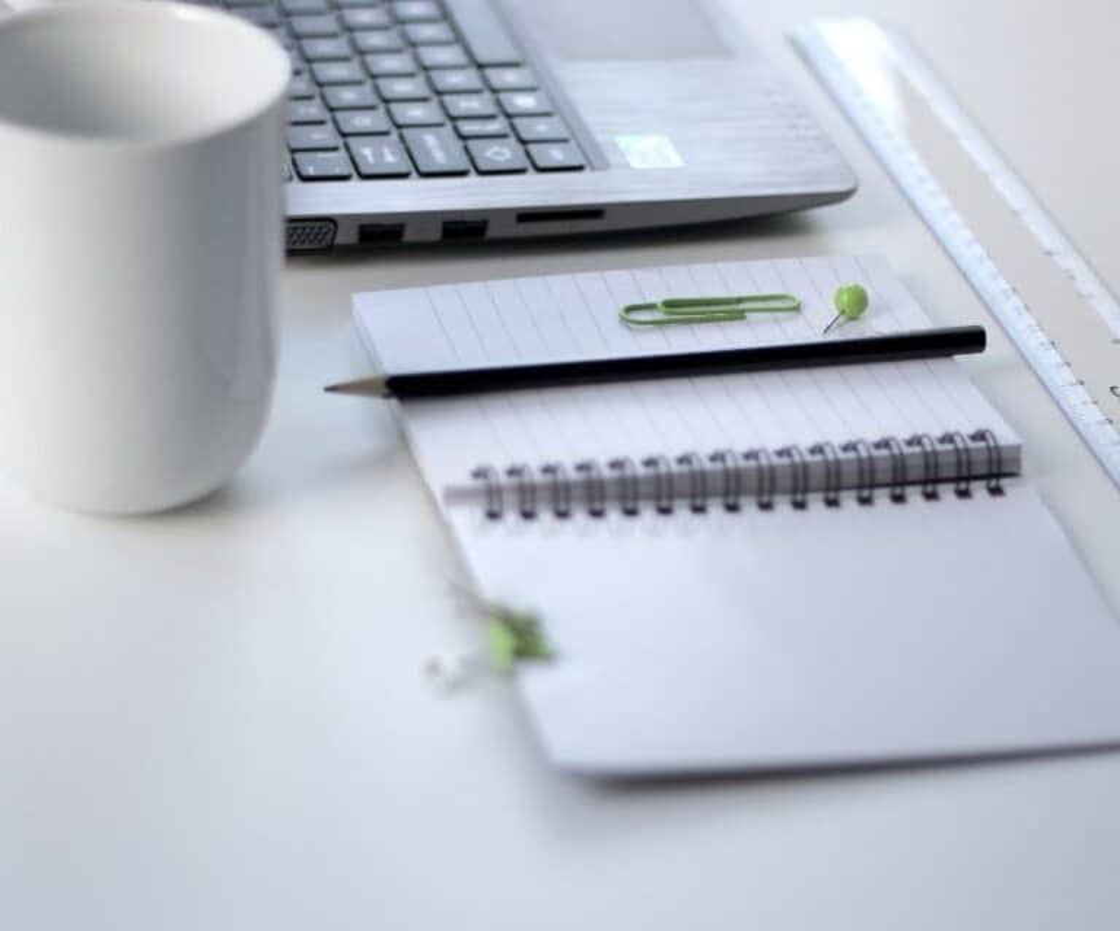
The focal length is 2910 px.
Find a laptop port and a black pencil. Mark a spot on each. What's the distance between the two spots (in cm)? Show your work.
Laptop port: pixel (559, 216), depth: about 81.2 cm
Black pencil: pixel (677, 362), depth: about 74.4 cm
Difference across the image: about 5.3 cm
Depth difference = 81.2 - 74.4 = 6.8 cm
Straight-line distance = sqrt(difference across the image^2 + depth difference^2) = sqrt(5.3^2 + 6.8^2) = 8.6 cm
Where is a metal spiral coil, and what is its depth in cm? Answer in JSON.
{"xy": [747, 477], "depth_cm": 71.5}
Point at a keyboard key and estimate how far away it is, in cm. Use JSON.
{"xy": [436, 152], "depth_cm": 80.9}
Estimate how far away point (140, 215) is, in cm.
64.6
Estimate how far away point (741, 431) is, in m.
0.733
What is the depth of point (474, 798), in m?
0.650
